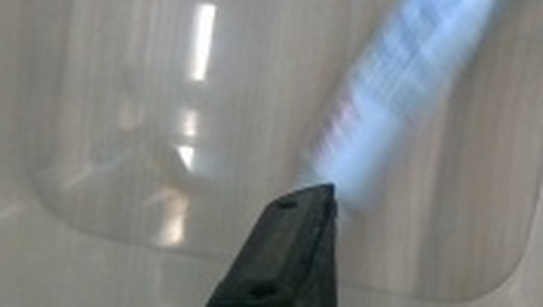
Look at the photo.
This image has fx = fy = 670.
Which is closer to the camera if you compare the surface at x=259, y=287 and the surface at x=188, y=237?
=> surface at x=259, y=287
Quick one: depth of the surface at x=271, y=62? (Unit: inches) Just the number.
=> 9.0
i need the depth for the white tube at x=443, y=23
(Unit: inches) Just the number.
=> 8.3
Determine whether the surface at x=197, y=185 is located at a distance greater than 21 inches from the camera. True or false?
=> False.
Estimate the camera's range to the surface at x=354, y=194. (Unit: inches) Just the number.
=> 8.9
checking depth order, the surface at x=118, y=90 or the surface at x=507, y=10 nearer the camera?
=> surface at x=507, y=10
